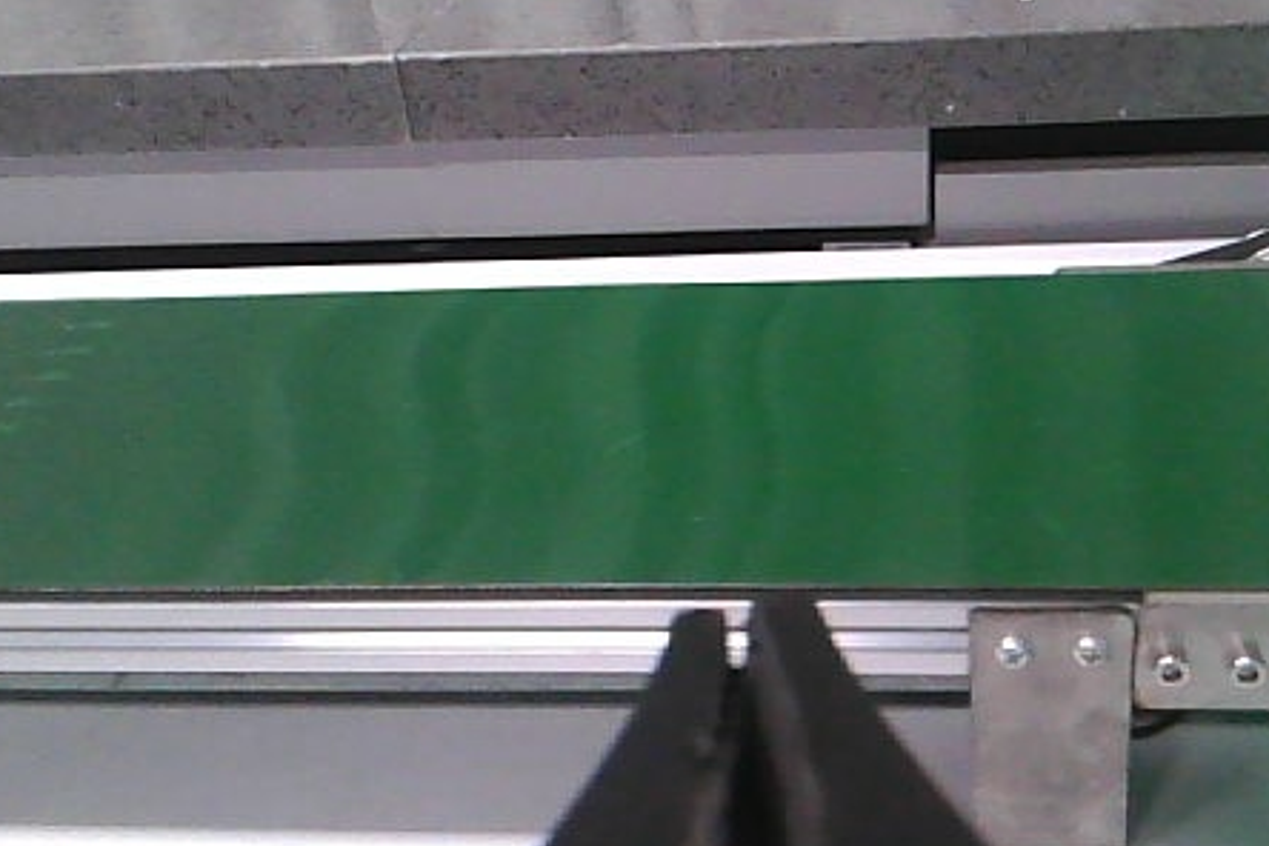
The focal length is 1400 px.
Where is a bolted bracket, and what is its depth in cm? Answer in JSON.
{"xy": [1047, 664], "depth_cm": 29.7}
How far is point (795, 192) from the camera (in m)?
0.61
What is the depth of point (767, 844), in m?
0.09
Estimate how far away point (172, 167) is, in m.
0.62
